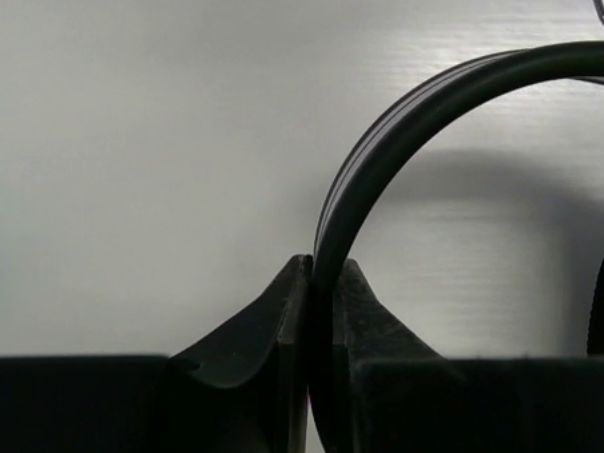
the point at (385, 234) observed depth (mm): 220
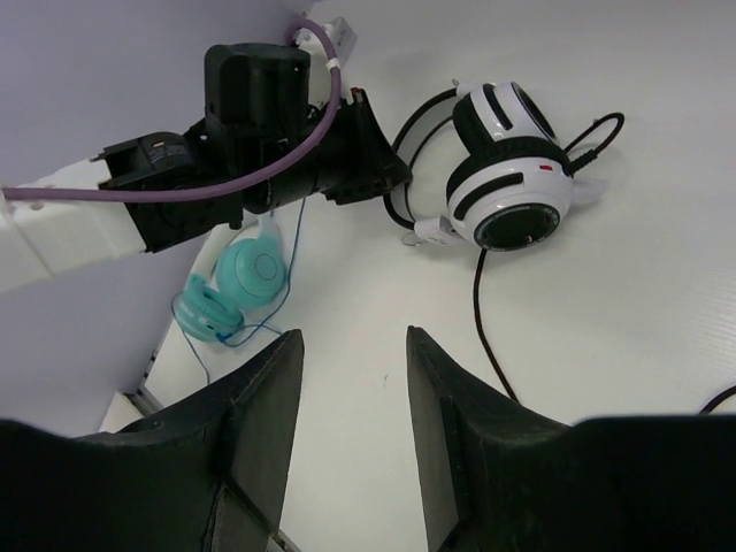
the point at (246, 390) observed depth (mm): 93
